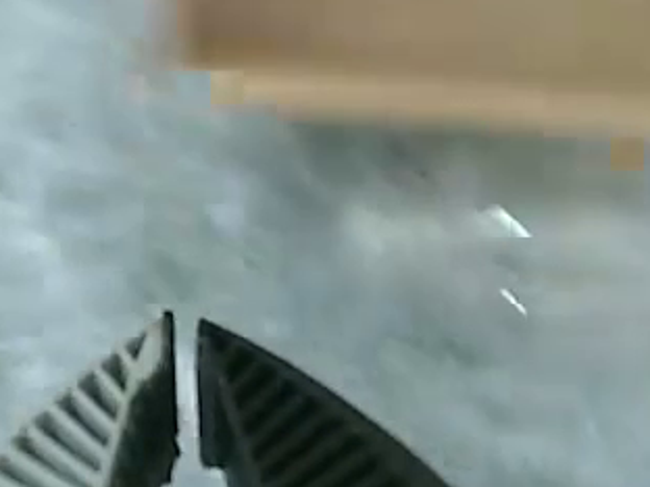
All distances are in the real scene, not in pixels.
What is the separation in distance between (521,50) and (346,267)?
0.187 feet

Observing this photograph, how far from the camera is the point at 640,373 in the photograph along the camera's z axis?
213 mm

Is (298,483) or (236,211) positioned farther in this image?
(236,211)

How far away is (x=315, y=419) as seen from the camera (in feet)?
0.367

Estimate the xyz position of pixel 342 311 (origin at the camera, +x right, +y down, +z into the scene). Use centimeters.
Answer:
(0.4, 1.4, 19.9)

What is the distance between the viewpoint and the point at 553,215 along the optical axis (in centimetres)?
20.3

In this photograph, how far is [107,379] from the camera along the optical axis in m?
0.115

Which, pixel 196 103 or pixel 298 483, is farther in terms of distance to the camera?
pixel 196 103

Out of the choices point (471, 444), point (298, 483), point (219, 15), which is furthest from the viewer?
point (471, 444)

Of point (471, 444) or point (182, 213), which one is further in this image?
point (471, 444)

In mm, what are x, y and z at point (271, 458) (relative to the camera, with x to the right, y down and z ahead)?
(-6, 24, 105)

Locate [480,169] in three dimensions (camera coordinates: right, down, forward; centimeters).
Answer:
(3.2, -1.6, 19.9)

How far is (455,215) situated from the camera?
20.0 cm

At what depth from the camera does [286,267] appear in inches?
7.71

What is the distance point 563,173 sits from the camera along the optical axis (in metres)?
0.202

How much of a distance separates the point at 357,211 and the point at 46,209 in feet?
0.208

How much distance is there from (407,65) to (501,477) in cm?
9.4

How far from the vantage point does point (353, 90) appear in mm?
141

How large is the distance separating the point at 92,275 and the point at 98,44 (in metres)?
0.046

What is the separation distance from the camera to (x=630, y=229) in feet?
0.678

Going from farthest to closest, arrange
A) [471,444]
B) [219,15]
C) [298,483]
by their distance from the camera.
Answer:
1. [471,444]
2. [219,15]
3. [298,483]

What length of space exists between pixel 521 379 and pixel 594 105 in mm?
81
